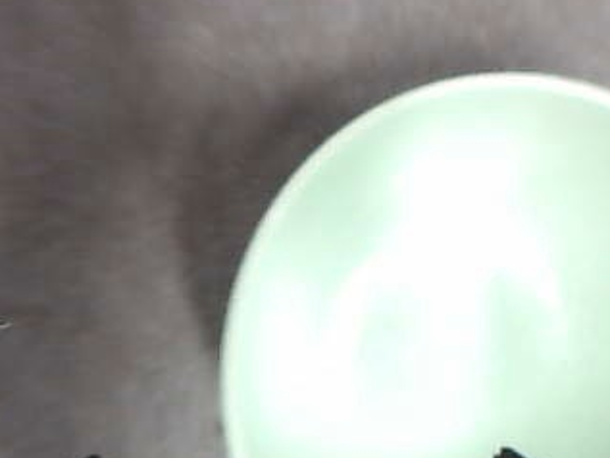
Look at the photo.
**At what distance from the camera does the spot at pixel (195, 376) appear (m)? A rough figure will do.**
0.24 meters

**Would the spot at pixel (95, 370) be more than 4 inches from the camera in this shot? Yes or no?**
yes

